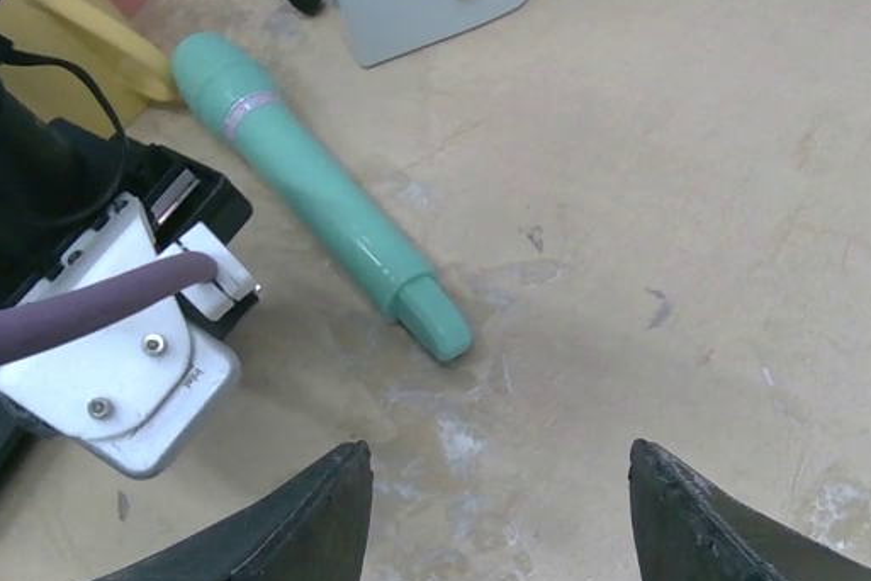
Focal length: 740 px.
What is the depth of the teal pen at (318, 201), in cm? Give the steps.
Actual size ≈ 3.1 cm
Edges: (301, 218), (348, 174)
Size in pixels = √((348 − 301)² + (218 − 174)²) = 64 px
Depth = focal length × actual size / size in pixels = 740 × 3.1 / 64 = 35.8 cm
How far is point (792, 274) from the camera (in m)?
0.330
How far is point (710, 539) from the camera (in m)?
0.095
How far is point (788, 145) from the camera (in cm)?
35.2
